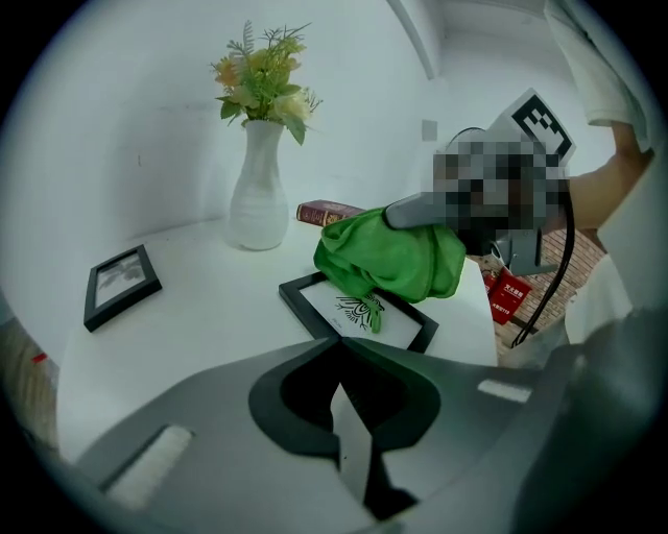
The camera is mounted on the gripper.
1. How far is it from the cloth near x=390, y=252 over to the point at x=415, y=336 in millimeters? Number only.
93
2. How far is it from the point at x=470, y=298 over to the point at x=410, y=345 in millimeters? Number only.
198
3. How far is it from the point at x=193, y=324 over to the point at x=247, y=142 in millimeters? Number only.
247
4. How far is it from the point at x=404, y=204 over to the point at x=321, y=143 in millimeters? Number only.
543
5. How much distance separates the camera from the point at x=404, y=204 in millimeters? Number only.
123
6. Tell me whether the point at x=247, y=142 is closer to the camera than the cloth near x=390, y=252.
no
7. At what distance from the camera does the point at x=470, y=298 appear in millimeters? Number only.
238
8. Where along the depth axis is the point at x=321, y=143, counting from the camera in millimeters? Number only.
488
